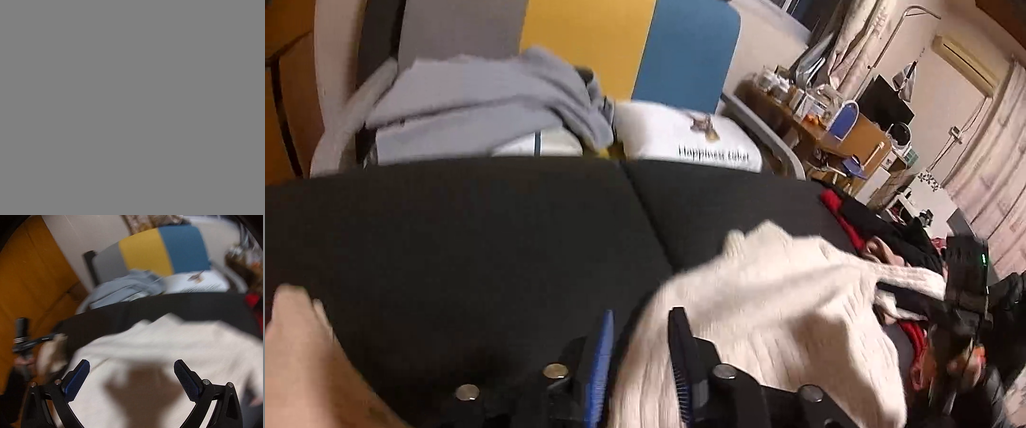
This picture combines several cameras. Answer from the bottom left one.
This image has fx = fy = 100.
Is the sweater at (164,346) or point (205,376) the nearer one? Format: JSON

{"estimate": "point (205,376)"}

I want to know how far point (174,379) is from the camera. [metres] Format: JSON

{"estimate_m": 0.160}

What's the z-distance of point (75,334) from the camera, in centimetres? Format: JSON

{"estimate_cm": 47.7}

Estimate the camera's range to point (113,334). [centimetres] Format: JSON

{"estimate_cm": 33.8}

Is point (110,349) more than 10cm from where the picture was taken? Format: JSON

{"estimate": true}

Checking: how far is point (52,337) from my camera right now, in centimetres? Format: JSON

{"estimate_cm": 21.9}

